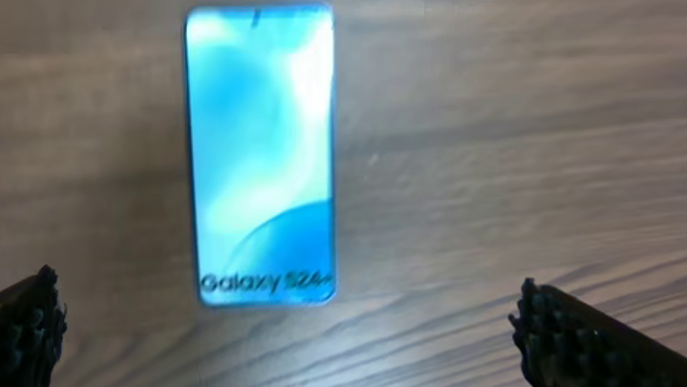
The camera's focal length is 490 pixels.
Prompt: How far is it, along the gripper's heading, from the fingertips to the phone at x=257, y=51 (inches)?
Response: 6.8 inches

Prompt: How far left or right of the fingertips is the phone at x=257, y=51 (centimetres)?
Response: Left by 1.8 centimetres

